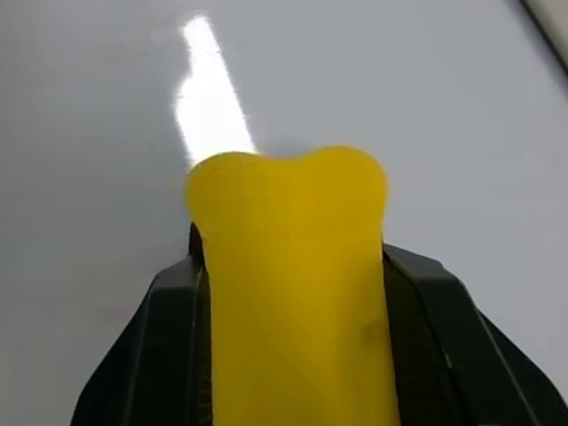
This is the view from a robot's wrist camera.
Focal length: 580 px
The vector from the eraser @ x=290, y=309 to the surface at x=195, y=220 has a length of 2.1 centimeters.
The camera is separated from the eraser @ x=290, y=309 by 8.6 centimeters.
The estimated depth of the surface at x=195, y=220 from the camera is 9.2 centimeters.
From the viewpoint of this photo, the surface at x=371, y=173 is 10.0 centimeters away.
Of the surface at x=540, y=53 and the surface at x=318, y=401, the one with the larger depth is the surface at x=540, y=53.
